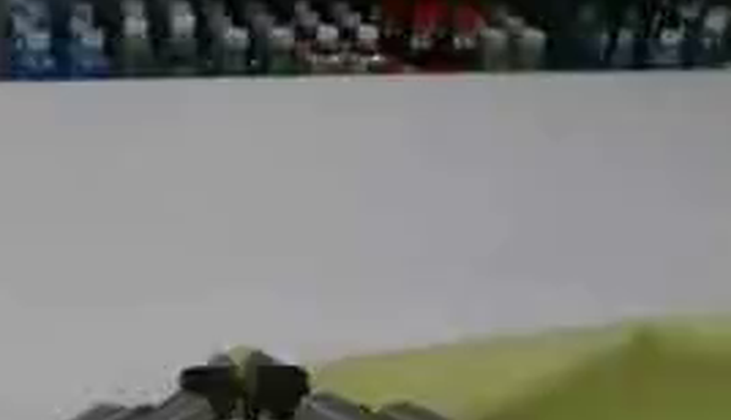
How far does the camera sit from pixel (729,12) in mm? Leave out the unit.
1744
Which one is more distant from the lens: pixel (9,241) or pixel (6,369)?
pixel (9,241)
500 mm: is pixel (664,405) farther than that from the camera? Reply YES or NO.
NO
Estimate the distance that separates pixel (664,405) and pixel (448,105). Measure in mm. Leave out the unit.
271
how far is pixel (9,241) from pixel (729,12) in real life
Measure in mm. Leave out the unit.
1638
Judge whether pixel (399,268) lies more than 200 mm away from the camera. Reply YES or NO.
YES
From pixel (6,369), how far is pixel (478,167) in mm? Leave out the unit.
277
